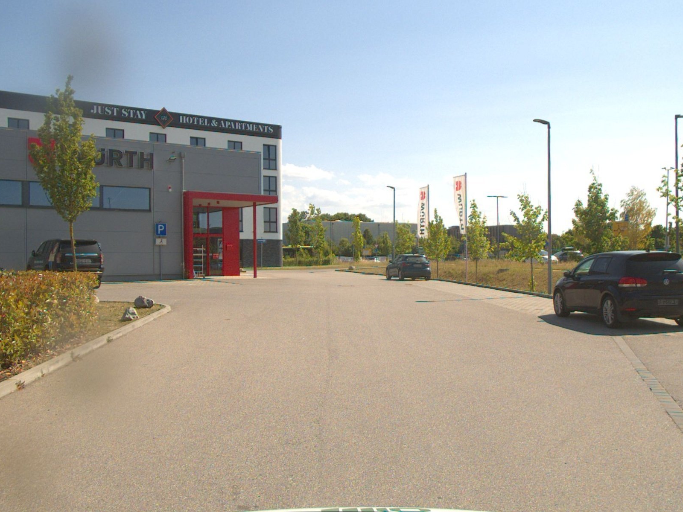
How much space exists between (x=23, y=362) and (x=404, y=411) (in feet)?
16.7

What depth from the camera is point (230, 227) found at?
4193cm

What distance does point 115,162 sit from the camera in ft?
111

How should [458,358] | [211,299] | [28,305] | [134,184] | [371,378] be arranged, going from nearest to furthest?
[371,378]
[28,305]
[458,358]
[211,299]
[134,184]

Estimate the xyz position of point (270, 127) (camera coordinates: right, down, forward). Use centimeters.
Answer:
(-753, -1299, 7317)

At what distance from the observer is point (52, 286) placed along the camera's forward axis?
9.38 meters

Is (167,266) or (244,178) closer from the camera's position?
(167,266)

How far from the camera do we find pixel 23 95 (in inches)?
2321

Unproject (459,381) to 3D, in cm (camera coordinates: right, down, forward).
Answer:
(139, 140, 811)

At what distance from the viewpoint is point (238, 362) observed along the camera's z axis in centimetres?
942

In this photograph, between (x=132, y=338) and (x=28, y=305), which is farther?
(x=132, y=338)

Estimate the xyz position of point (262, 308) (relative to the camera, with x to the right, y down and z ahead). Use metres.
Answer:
(-2.13, 1.35, 18.62)

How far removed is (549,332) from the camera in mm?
12798

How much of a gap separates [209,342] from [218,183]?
1041 inches

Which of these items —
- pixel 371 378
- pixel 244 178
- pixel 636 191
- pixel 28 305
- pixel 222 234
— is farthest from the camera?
pixel 636 191

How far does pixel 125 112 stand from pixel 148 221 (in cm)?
3270

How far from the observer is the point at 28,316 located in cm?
871

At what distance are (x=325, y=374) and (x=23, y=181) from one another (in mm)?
27362

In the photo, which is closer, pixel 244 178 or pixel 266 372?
pixel 266 372

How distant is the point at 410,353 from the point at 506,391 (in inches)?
105

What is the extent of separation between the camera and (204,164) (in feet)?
120

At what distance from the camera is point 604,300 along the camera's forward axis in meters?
14.2

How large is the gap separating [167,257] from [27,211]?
22.9 feet
